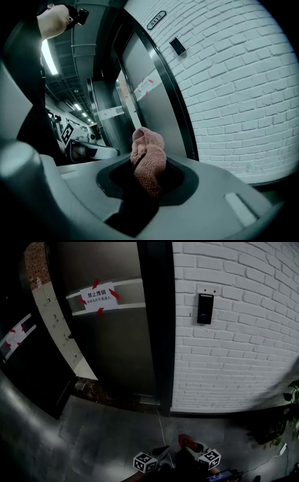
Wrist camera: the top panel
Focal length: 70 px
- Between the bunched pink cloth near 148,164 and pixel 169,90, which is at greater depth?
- Probably pixel 169,90.
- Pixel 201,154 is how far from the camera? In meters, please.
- About 0.514 m from the camera.
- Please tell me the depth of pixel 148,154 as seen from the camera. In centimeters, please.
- 8.5 cm, roughly.
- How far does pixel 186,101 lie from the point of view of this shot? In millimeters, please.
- I'd say 495 mm.
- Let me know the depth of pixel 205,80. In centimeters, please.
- That's 34.7 cm.
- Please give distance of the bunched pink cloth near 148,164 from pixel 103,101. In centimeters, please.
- Around 215.8 cm, point to point.
